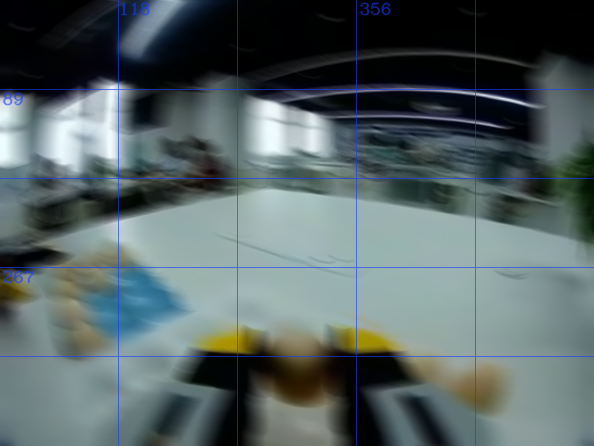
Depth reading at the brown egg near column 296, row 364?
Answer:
Maybe 9.2 centimetres.
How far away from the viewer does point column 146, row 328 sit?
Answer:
Approximately 17.1 centimetres.
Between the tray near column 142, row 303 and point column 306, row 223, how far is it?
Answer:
About 46.0 centimetres apart.
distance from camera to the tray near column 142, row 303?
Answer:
Around 19.8 centimetres.
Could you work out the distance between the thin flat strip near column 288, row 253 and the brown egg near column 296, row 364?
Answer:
It's about 33.4 centimetres.
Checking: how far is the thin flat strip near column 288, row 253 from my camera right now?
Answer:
Somewhere near 42.6 centimetres.
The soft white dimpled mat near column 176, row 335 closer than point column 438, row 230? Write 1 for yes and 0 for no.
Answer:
1
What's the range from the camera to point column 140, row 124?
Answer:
It's roughly 156.1 centimetres from the lens.
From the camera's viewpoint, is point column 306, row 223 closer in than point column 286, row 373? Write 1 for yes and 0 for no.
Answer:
0
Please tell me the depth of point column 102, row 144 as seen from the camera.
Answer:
Roughly 310.3 centimetres from the viewpoint.
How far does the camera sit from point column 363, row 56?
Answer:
Around 298.3 centimetres.
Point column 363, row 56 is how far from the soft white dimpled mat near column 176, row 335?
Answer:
I'd say 409.0 centimetres.
